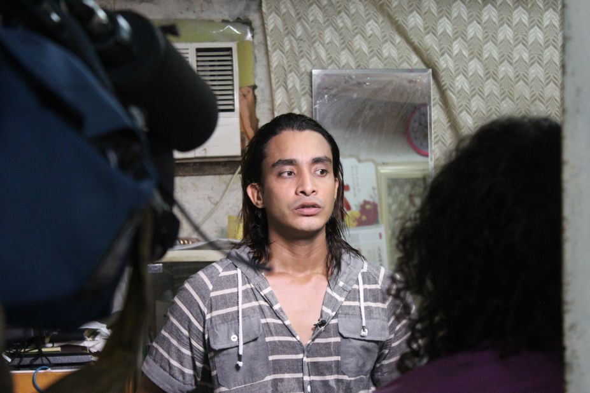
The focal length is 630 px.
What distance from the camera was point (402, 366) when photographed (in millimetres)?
1035

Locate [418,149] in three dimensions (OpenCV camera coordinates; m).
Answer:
(0.60, -0.23, 3.07)

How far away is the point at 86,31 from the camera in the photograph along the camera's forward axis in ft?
1.99

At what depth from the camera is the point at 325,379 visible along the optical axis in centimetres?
164

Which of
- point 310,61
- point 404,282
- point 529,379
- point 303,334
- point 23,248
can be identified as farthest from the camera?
point 310,61

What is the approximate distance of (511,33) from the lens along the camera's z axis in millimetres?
3094

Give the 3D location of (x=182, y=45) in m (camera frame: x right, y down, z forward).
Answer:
(-0.52, -0.70, 2.92)

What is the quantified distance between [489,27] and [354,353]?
2041mm

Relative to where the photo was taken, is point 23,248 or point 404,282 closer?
point 23,248

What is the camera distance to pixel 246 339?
1.65 m

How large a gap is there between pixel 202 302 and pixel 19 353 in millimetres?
968

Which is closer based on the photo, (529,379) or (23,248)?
(23,248)

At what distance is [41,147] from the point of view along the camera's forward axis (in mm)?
523

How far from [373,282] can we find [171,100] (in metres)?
1.27

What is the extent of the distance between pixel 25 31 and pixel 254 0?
259cm

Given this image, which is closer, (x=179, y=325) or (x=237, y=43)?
(x=179, y=325)

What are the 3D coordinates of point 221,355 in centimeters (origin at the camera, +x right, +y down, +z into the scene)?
(-19, 42, 164)

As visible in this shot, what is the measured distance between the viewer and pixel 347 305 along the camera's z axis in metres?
1.75

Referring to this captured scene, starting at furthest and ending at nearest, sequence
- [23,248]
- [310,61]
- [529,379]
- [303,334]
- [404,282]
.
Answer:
[310,61], [303,334], [404,282], [529,379], [23,248]

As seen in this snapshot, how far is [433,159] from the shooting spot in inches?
121

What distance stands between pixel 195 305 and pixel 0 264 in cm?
121

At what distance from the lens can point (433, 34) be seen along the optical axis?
3035 millimetres

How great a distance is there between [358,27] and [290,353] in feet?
6.06
